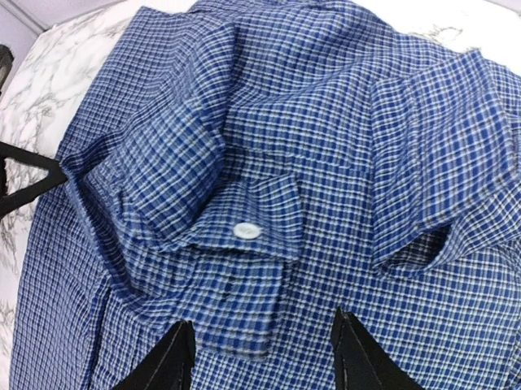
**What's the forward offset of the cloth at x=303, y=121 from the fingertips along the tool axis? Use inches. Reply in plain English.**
The remaining forward travel before the fingers are even with the cloth at x=303, y=121 is 4.5 in.

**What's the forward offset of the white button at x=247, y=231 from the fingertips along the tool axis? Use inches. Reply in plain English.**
The remaining forward travel before the fingers are even with the white button at x=247, y=231 is 2.1 in.

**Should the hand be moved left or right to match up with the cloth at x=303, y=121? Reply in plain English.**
Horizontally, the cloth at x=303, y=121 is offset from the gripper to the right.

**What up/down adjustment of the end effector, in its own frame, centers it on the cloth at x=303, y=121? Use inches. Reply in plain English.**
In the tool frame, the vertical correction needed to align with the cloth at x=303, y=121 is 2.1 in up.

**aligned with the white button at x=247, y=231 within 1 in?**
yes

